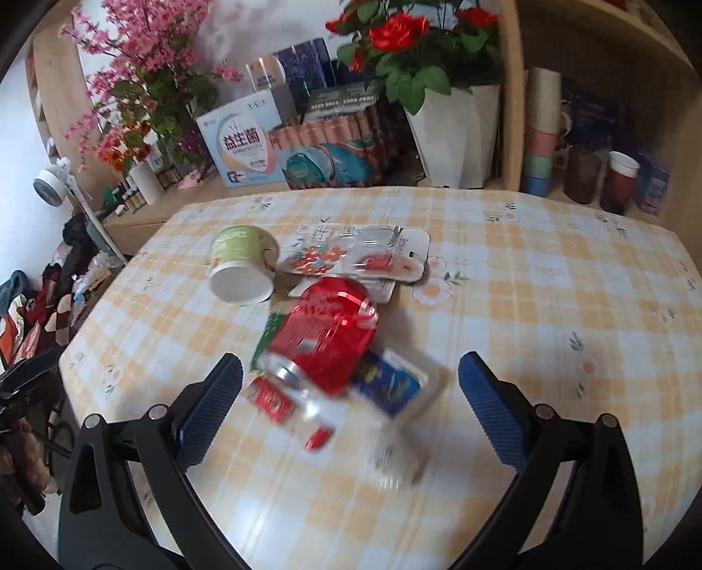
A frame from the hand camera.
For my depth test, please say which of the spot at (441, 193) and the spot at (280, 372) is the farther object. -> the spot at (441, 193)
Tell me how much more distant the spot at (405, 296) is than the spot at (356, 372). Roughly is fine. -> approximately 0.08 m
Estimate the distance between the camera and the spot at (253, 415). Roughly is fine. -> approximately 0.21 m
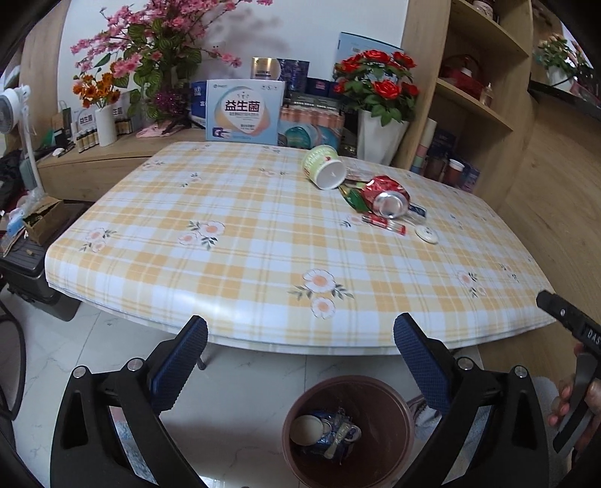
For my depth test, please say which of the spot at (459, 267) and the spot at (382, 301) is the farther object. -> the spot at (459, 267)
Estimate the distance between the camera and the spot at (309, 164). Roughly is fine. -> approximately 0.44 m
